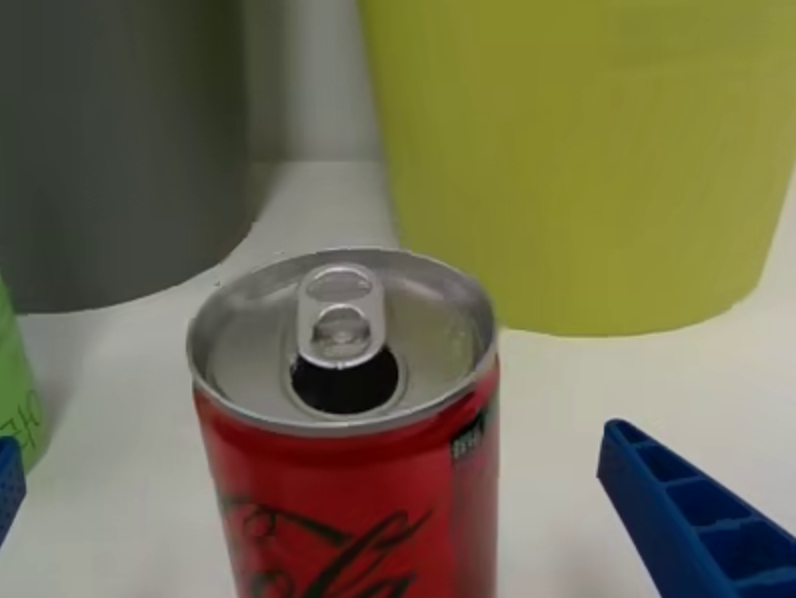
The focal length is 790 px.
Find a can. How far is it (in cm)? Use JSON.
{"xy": [355, 443], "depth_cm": 11.2}
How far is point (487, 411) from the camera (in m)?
0.124
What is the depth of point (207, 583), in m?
0.216
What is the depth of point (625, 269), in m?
0.282
